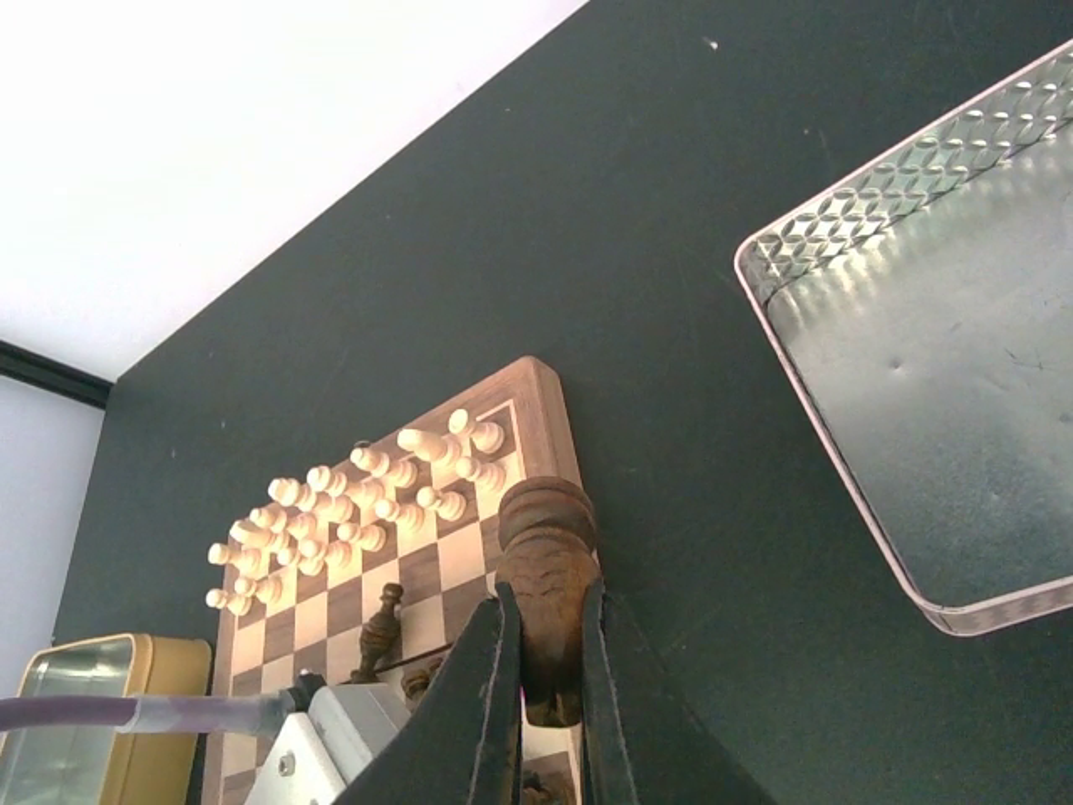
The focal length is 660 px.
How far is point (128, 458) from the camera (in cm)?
72.3
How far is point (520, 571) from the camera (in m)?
0.093
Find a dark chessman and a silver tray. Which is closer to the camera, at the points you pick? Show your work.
Dark chessman: at (545, 529), depth ≈ 10.1 cm
Silver tray: at (939, 336), depth ≈ 27.2 cm
Depths: 10.1 < 27.2
Closer: dark chessman
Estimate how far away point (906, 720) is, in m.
0.232
